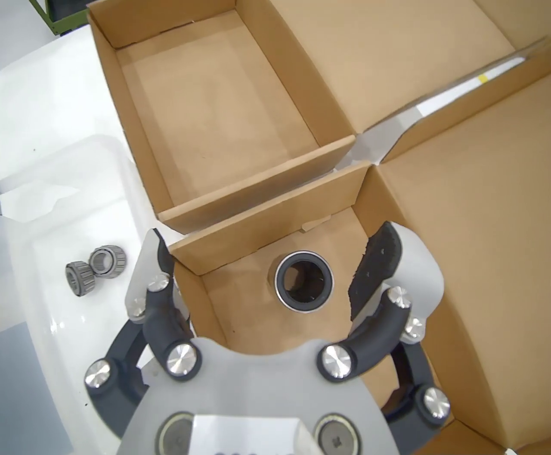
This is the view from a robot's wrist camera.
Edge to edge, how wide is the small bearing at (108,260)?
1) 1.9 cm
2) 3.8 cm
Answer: 2) 3.8 cm
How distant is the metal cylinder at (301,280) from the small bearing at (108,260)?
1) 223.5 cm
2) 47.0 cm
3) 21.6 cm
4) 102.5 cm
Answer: 3) 21.6 cm
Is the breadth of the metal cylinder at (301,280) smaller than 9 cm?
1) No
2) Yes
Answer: 2) Yes
